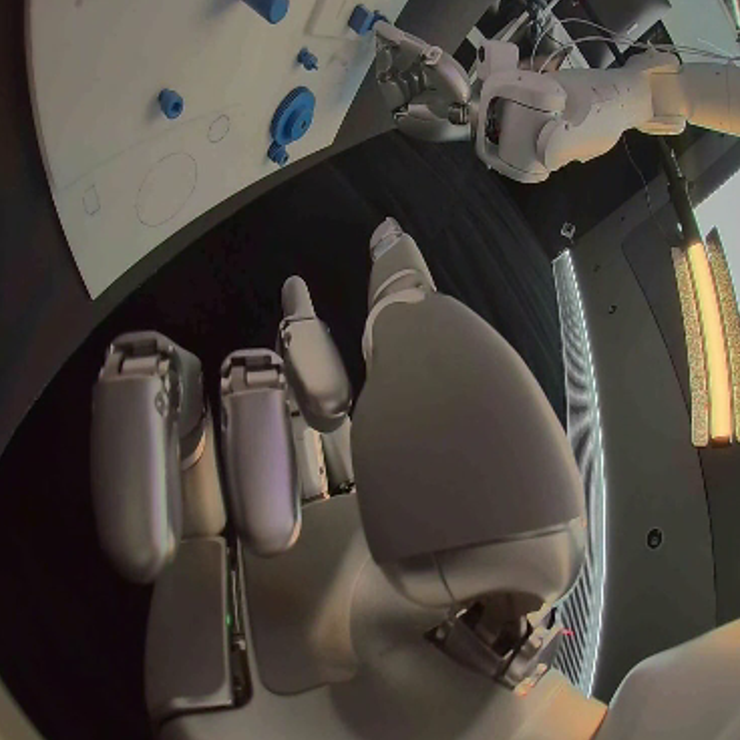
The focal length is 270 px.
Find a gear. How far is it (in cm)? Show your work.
Pixel: (292, 115)
Edge pixels: (268, 155), (310, 91)
Apparent size = √((310 - 268)² + (155 - 91)²) = 77 px
True size ≈ 7.7 cm
Distance from the camera = focal length · true size / apparent size = 270 · 7.7 / 77 = 27.0 cm
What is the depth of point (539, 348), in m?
1.42
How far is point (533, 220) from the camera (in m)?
2.31
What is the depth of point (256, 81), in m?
0.18
